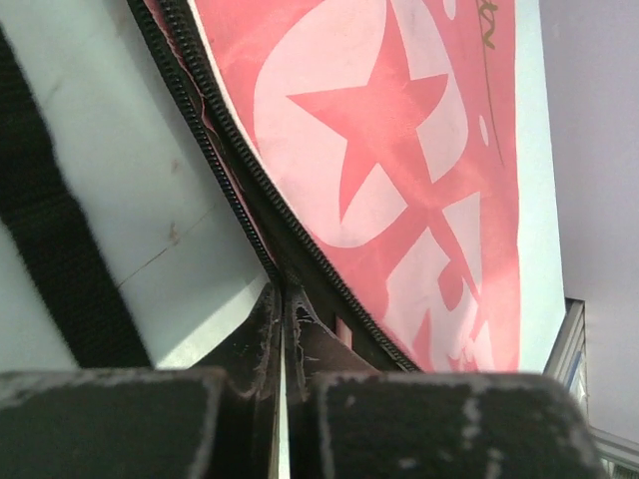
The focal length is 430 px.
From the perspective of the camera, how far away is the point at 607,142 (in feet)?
1.476

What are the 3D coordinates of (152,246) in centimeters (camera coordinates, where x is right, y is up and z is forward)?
(-4.7, -0.2, 11.8)

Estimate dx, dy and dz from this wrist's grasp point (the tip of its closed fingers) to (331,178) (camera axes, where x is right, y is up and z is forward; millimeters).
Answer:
(17, 43, 26)

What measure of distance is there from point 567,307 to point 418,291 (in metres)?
0.461

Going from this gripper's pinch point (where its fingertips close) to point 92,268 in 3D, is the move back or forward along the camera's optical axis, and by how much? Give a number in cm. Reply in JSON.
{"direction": "back", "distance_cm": 4.4}

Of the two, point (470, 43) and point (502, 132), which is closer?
point (470, 43)

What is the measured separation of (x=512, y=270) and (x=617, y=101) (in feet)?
0.757

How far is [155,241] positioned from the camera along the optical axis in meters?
0.119

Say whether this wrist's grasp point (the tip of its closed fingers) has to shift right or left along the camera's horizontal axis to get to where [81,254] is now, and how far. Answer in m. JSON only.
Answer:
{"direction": "left", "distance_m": 0.047}

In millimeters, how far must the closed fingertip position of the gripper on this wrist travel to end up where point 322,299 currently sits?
14

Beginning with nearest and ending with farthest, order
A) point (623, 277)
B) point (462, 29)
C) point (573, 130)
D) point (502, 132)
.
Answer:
point (462, 29) → point (502, 132) → point (573, 130) → point (623, 277)

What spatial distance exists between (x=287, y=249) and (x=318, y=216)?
3.4 cm

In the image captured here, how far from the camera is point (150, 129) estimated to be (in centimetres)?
11.3

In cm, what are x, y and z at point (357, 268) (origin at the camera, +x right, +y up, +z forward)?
(1.6, -1.3, 18.9)

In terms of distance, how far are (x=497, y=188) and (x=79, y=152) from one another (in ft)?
0.890

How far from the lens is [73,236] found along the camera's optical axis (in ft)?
0.329

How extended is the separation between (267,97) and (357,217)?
0.223 ft

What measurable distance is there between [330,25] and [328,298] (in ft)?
0.348

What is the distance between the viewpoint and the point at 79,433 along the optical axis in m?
0.030

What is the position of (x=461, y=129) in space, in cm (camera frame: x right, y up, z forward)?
(8.3, 6.5, 25.9)

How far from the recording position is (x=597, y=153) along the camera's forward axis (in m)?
0.461

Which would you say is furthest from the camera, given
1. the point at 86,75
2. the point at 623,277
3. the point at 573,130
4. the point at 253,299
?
the point at 623,277

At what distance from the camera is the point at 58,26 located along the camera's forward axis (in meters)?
0.094

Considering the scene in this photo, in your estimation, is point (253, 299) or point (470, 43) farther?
point (470, 43)

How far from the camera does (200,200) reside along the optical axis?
129 mm

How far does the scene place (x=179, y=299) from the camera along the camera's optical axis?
12.7 centimetres

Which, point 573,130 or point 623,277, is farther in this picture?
point 623,277
